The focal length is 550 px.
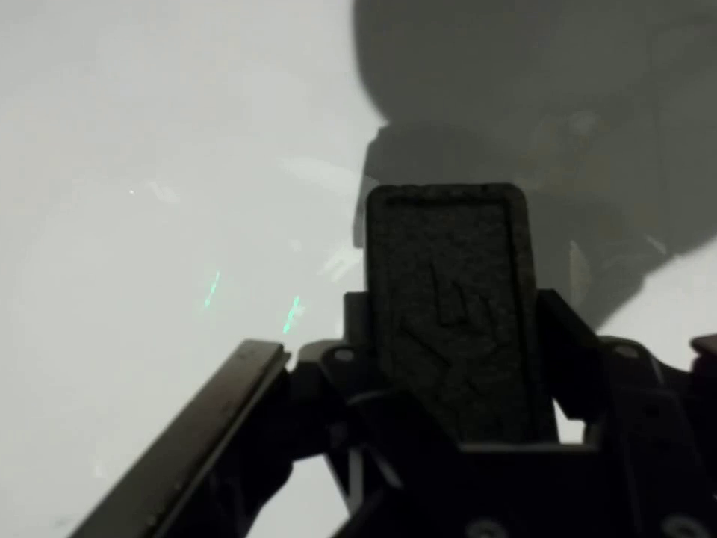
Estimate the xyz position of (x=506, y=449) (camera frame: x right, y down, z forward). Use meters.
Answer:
(0.026, 0.032, 0.097)

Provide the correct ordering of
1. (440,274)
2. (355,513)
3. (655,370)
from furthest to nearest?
1. (440,274)
2. (655,370)
3. (355,513)

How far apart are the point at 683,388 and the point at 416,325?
64 millimetres

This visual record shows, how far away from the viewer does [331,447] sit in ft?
0.40

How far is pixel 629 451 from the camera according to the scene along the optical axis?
0.285ft

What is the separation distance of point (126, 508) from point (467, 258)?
0.362ft

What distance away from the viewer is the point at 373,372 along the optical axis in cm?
11.5

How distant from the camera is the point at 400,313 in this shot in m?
0.15

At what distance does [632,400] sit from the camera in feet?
0.33

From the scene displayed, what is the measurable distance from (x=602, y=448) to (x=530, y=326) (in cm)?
5.4

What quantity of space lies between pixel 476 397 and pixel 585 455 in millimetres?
47

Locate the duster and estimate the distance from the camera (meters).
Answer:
(453, 254), 0.161 meters

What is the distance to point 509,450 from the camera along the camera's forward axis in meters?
0.10

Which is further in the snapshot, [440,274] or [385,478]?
[440,274]

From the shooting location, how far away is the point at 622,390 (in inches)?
4.13

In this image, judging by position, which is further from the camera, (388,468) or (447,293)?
(447,293)

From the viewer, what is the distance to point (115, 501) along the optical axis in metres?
0.08

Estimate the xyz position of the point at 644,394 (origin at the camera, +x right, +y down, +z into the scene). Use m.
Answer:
(0.054, 0.024, 0.104)
